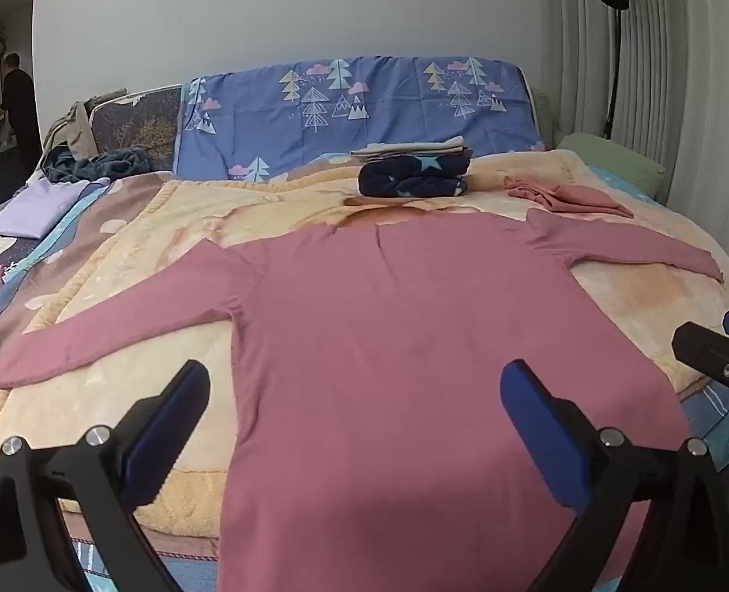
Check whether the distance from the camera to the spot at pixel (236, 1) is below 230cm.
Yes.
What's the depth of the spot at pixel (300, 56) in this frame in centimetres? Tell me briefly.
121.3cm, roughly.
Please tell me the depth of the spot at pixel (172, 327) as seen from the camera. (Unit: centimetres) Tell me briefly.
Around 33.0cm.
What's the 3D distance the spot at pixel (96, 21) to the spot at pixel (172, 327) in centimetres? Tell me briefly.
Around 178.0cm.
